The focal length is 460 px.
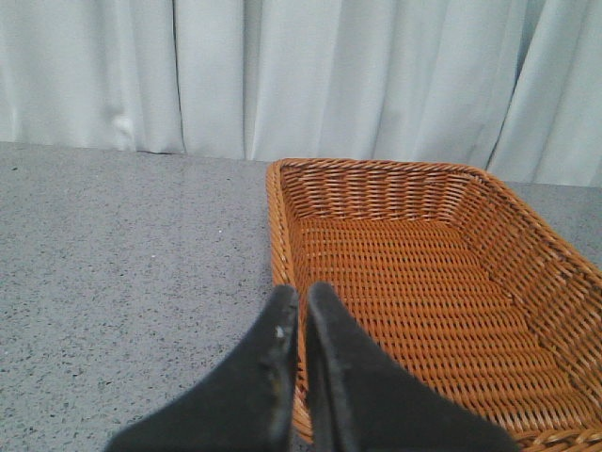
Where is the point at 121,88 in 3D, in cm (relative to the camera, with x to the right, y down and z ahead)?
(-22.3, -14.7, 58.0)

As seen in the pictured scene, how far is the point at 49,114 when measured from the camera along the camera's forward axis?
0.597 m

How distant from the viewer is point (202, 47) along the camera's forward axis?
55.4 centimetres

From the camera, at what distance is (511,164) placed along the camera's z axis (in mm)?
660

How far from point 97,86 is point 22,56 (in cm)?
8.8

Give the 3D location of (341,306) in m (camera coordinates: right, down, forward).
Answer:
(0.009, 0.021, 0.098)

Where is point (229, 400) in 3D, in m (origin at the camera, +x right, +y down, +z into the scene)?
(-0.009, 0.025, 0.061)

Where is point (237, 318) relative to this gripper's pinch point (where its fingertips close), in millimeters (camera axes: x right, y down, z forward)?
(-49, 53, 243)

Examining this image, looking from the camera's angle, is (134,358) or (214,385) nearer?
(214,385)

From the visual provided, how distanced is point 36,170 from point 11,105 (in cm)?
11.0

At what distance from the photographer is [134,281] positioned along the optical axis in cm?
38.7

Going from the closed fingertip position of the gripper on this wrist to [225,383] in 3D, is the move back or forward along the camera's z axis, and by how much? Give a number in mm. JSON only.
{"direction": "back", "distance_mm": 50}

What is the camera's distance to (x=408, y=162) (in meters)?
0.499

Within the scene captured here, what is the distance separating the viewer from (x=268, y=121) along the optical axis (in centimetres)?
61.4

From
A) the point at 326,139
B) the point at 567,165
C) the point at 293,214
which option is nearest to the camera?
the point at 293,214

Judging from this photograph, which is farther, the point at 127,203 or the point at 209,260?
the point at 127,203

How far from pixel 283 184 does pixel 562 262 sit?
25.3cm

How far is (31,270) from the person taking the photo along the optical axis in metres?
0.386

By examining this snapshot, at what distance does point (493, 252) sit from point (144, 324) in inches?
12.22

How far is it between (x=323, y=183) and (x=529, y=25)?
0.335 m

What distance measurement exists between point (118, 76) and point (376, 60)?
322 millimetres

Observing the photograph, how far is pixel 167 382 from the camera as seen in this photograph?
300mm

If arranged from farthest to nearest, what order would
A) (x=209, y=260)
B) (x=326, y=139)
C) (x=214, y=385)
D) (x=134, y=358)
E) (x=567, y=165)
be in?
(x=567, y=165) > (x=326, y=139) > (x=209, y=260) > (x=134, y=358) > (x=214, y=385)

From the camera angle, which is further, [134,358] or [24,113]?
[24,113]

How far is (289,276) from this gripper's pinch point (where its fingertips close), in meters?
0.186

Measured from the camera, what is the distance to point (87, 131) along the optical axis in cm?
61.1

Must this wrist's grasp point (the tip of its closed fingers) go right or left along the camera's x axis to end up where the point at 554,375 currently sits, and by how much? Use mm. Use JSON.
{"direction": "right", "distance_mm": 176}
